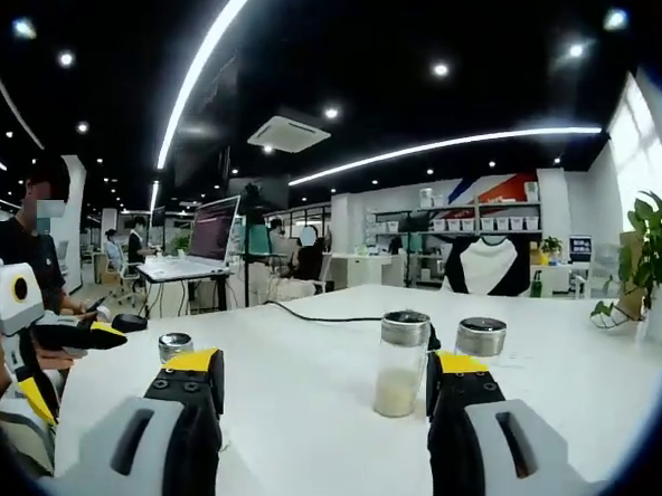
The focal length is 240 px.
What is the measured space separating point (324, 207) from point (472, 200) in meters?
3.510

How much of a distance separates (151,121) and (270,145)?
2.018 metres

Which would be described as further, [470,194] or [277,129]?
[470,194]

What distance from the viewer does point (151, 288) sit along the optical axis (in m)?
1.557

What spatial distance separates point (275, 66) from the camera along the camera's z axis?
1980 mm

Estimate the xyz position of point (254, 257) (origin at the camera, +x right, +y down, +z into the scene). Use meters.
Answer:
(-0.651, 0.081, 1.937)

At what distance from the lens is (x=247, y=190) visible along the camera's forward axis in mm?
1921

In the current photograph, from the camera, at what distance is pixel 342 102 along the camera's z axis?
2.783 metres

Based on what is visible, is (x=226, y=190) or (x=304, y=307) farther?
(x=226, y=190)

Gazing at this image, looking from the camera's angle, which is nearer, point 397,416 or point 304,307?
point 397,416

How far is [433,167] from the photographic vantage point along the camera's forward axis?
4.927 metres

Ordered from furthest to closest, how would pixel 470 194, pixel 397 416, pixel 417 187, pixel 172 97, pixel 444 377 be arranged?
pixel 417 187 → pixel 470 194 → pixel 172 97 → pixel 397 416 → pixel 444 377

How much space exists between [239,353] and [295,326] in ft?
0.616

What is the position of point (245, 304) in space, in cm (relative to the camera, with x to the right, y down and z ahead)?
(-77.6, 51.5, 200.8)

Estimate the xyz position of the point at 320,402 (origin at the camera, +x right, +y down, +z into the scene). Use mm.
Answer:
(-12, 197, 254)

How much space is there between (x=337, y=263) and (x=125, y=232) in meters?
5.402

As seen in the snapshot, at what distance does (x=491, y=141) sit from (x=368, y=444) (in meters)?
4.892

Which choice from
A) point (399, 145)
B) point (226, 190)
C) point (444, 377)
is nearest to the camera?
point (444, 377)

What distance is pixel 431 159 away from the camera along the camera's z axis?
4.595m

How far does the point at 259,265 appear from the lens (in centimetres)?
234.7

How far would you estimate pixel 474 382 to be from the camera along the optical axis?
2.54 inches

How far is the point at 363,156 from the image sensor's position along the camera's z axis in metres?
4.602

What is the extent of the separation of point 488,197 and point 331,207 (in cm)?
369.4
